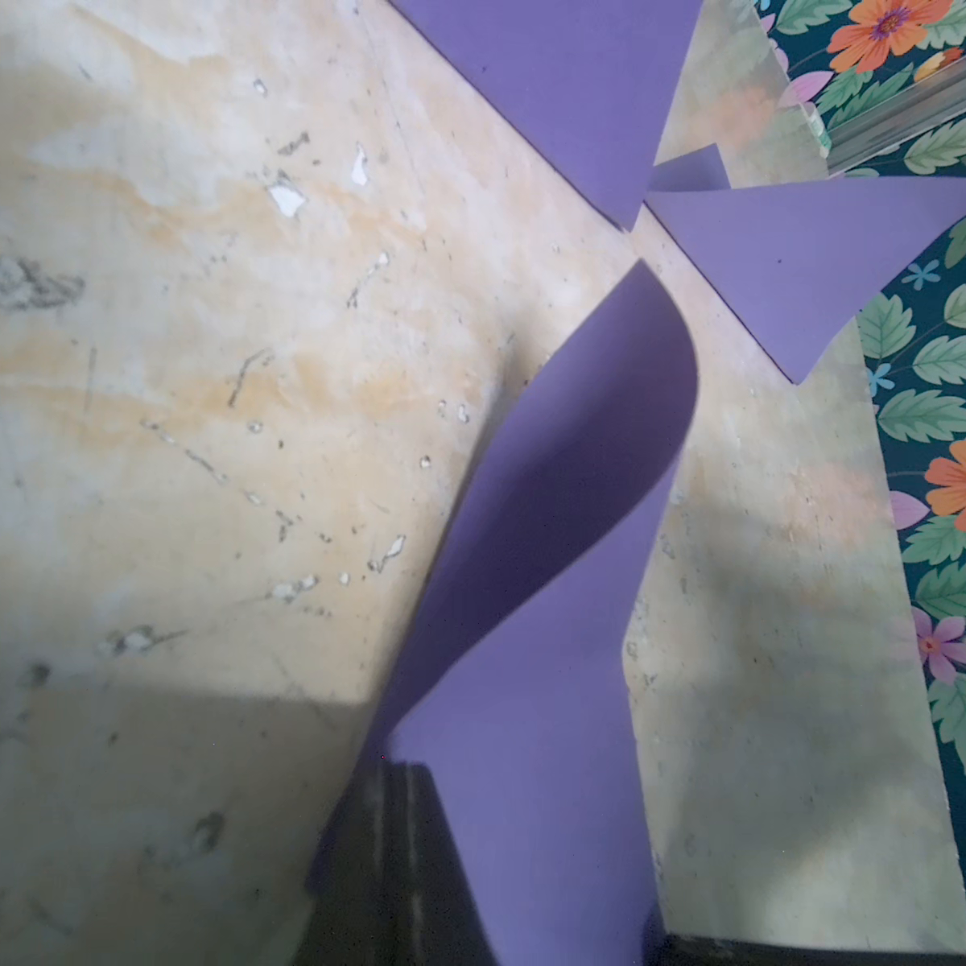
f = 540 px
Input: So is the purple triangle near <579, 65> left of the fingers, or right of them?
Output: Right
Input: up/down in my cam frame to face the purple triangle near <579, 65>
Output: Up
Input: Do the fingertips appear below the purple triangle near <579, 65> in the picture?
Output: Yes
